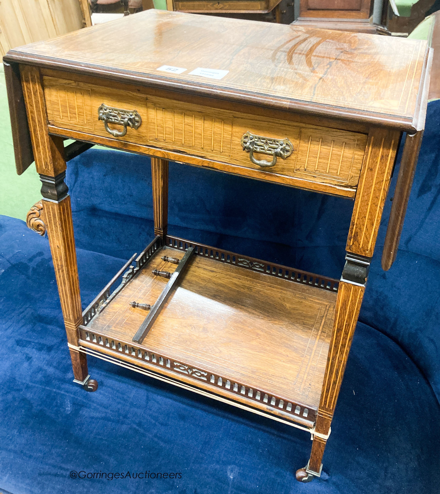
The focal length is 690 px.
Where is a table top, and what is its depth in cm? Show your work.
Position in the image: (252, 63)
Opposite edges: (15, 48), (424, 81)
Size in pixels = sqrt((424 - 15)^2 + (81 - 48)^2) = 410 px
Real size ≈ 62.3 cm
Distance from the camera = focal length * real size / size in pixels = 690 * 62.3 / 410 = 104.8 cm
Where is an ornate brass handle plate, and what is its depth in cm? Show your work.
Position in the image: (266, 148)
Opposite edges: (241, 144), (292, 152)
Size in pixels = sqrt((292 - 241)^2 + (152 - 144)^2) = 52 px
Real size ≈ 7.2 cm
Distance from the camera = focal length * real size / size in pixels = 690 * 7.2 / 52 = 95.5 cm
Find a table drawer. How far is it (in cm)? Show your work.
Position in the image: (209, 131)
Opposite edges: (46, 99), (359, 163)
Size in pixels = sqrt((359 - 46)^2 + (163 - 99)^2) = 319 px
Real size ≈ 46.4 cm
Distance from the camera = focal length * real size / size in pixels = 690 * 46.4 / 319 = 100.4 cm
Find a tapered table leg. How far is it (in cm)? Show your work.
Position in the image: (57, 216)
Opposite edges: (30, 67), (89, 389)
Size in pixels = sqrt((89 - 30)^2 + (389 - 67)^2) = 327 px
Real size ≈ 55.0 cm
Distance from the camera = focal length * real size / size in pixels = 690 * 55.0 / 327 = 116.1 cm
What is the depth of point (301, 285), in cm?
145.2
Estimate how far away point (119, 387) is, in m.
1.387
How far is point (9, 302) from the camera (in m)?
1.561
